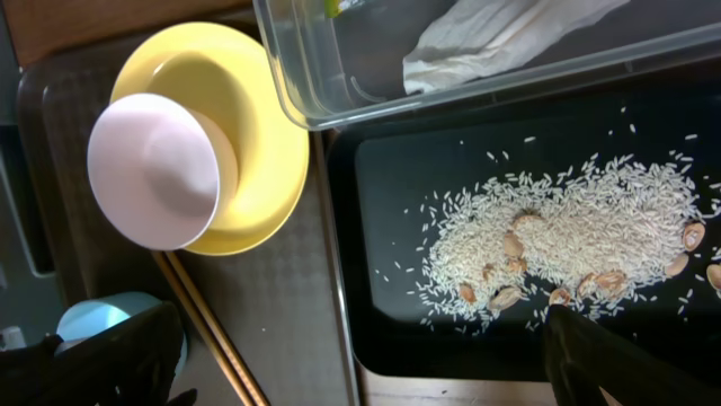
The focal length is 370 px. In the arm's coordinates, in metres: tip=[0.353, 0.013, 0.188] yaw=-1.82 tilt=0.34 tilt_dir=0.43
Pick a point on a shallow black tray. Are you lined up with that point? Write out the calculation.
Shallow black tray: at (397, 161)
Spot straight below the gripper: (415, 206)
Offset right in the picture ≈ -0.014 m
Offset up in the picture ≈ 0.034 m
Picture right, in the arm's axes = (cos(yaw), sin(yaw)) = (cos(-1.82), sin(-1.82)) = (-0.247, -0.969)
Picture up, in the arm's axes = (-sin(yaw), cos(yaw)) = (0.969, -0.247)
Move = offset right × picture right + offset up × picture up = -0.014 × (-0.247, -0.969) + 0.034 × (0.969, -0.247) = (0.036, 0.005) m
New position = tip + move = (0.353, 0.013) + (0.036, 0.005) = (0.389, 0.018) m
Distance to move = √(0.036² + 0.005²) = 0.036 m
Lined up (within 0.02 m)? 0.036 ≥ 0.02, so no
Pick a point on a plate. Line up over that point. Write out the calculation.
Plate: at (198, 63)
Spot straight below the gripper: (415, 206)
Offset right in the picture ≈ -0.180 m
Offset up in the picture ≈ 0.113 m
Picture right, in the arm's axes = (cos(yaw), sin(yaw)) = (cos(-1.82), sin(-1.82)) = (-0.247, -0.969)
Picture up, in the arm's axes = (-sin(yaw), cos(yaw)) = (0.969, -0.247)
Move = offset right × picture right + offset up × picture up = -0.180 × (-0.247, -0.969) + 0.113 × (0.969, -0.247) = (0.154, 0.147) m
New position = tip + move = (0.353, 0.013) + (0.154, 0.147) = (0.507, 0.160) m
Distance to move = √(0.154² + 0.147²) = 0.213 m
Lined up to begin with (within 0.02 m)? 0.213 ≥ 0.02, so no
